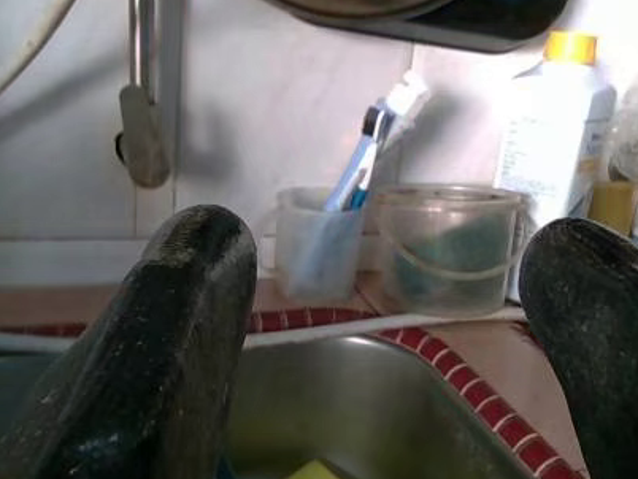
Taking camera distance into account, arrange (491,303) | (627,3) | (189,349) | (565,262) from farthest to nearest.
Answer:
(627,3) > (491,303) > (565,262) > (189,349)

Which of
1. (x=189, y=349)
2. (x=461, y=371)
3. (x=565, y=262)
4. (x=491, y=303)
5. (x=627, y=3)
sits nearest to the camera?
(x=189, y=349)

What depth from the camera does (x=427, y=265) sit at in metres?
0.466

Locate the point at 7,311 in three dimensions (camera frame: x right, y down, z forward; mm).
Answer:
(-215, 49, 453)

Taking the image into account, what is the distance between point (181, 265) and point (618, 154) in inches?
24.26

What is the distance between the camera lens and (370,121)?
0.435 meters

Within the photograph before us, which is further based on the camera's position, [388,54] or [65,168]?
[388,54]

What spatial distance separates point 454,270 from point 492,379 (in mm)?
81

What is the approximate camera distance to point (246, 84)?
1.607ft

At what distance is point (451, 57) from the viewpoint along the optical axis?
1.767ft

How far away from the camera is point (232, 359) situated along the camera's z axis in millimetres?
88

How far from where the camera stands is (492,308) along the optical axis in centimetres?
49.4

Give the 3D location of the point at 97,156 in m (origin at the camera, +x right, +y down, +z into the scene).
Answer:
(-0.162, -0.062, 0.471)

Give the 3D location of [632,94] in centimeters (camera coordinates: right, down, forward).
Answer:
(30.2, -14.0, 59.3)

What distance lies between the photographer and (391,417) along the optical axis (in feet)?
1.580

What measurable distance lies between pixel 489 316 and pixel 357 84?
214 millimetres

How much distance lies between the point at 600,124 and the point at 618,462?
47.8cm

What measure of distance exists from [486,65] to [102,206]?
343mm

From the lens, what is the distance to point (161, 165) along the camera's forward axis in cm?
41.7

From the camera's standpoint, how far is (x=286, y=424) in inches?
19.50

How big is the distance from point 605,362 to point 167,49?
0.436 m

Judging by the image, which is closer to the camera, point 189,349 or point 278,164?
point 189,349
